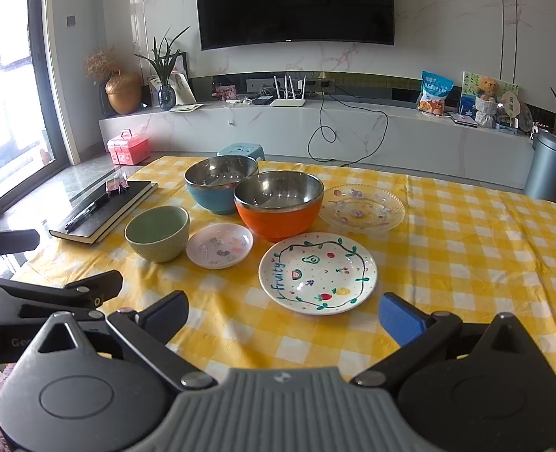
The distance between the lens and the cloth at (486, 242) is 39 cm.
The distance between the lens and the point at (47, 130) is 187 cm.
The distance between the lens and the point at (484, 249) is 38 cm.
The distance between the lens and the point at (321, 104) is 159 cm.
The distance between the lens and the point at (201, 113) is 176 cm.
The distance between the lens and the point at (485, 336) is 7 cm.
